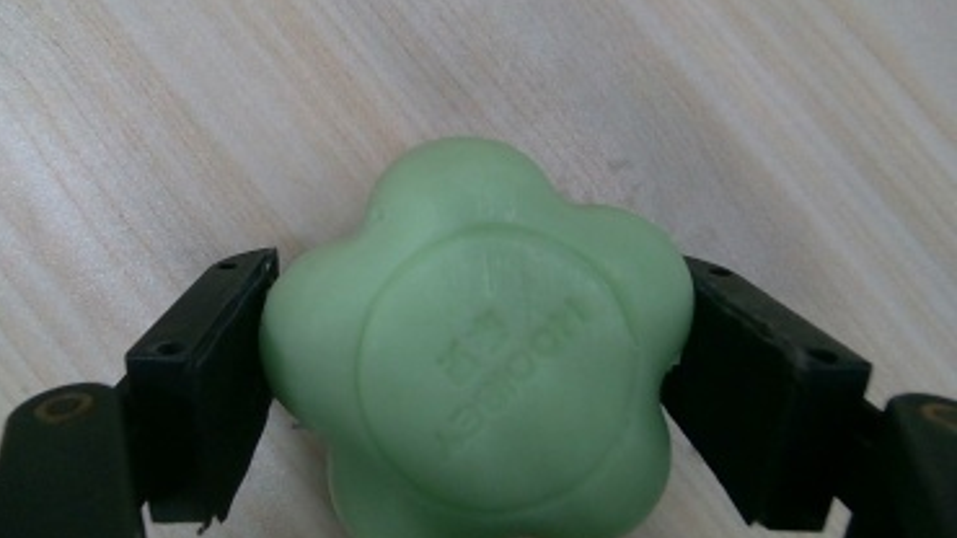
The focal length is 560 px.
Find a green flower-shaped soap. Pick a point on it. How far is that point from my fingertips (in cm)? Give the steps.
Where the fingertips would meet: pixel (452, 275), depth ≈ 11.2 cm
Green flower-shaped soap: pixel (474, 329), depth ≈ 6.3 cm
Ahead = object depth - fingertip depth = 6.3 - 11.2 = -4.9 cm
Right of the fingertips ≈ -0.1 cm
Down from the fingertips ≈ 0.3 cm
Distance = √(ahead² + right² + down²) = √((-4.9)² + (-0.1)² + 0.3²) = 4.9 cm
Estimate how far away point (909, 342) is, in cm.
11.7
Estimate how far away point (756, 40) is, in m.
0.114
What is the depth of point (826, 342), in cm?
6.7
